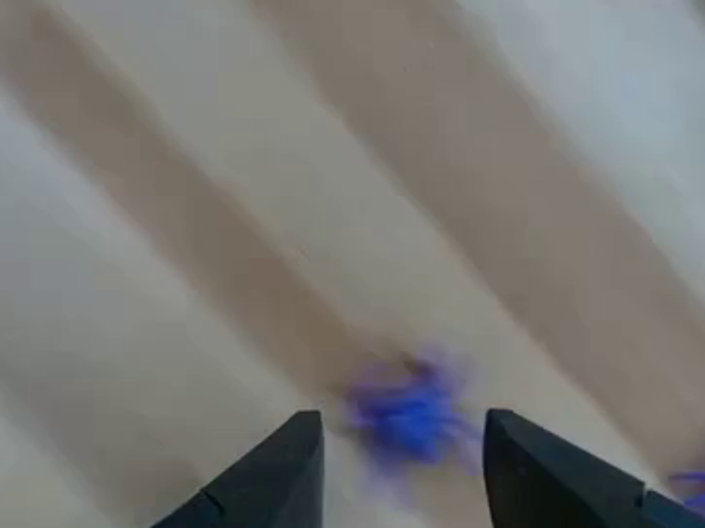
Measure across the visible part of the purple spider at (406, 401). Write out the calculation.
Physical size ≈ 2.2 cm
Edges: (397, 364), (423, 462)
Apparent size = √((423 − 397)² + (462 − 364)²) = 101 px
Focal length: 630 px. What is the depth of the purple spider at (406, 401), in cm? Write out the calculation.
Depth = focal length × physical size / apparent size = 630 × 2.2 / 101 = 13.7 cm
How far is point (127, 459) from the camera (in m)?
0.126
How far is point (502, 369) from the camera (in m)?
0.137
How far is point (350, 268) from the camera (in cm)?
12.9
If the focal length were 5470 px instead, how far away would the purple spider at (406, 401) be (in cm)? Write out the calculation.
Depth = focal length × physical size / apparent size = 5470 × 2.2 / 101 = 119.1 cm
